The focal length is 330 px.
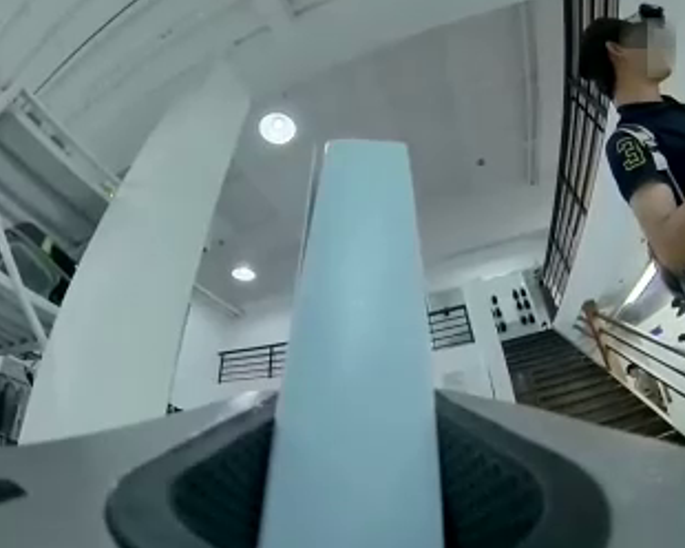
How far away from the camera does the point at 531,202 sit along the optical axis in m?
6.570

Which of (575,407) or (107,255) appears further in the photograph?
(575,407)

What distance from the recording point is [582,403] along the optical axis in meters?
2.910

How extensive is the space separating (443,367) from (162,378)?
19.555 ft

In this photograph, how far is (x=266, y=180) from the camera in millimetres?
6299

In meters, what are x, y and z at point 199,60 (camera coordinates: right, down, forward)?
(-0.792, -1.133, 1.502)

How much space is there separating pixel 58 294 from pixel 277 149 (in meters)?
5.447

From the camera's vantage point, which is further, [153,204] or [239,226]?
[239,226]

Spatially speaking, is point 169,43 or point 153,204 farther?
point 169,43

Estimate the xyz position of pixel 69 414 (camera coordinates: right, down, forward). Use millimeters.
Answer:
(-547, 299, 555)

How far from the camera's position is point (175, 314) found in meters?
0.853

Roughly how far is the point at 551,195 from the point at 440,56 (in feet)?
13.216

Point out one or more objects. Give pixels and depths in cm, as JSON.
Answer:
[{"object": "light blue folder", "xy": [348, 314], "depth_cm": 9.7}]

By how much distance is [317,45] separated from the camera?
1.319 metres

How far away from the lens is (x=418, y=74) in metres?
4.842

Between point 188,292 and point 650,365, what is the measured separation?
12.461 ft

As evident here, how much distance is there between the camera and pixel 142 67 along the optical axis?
4.893 feet

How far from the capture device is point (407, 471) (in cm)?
8.1
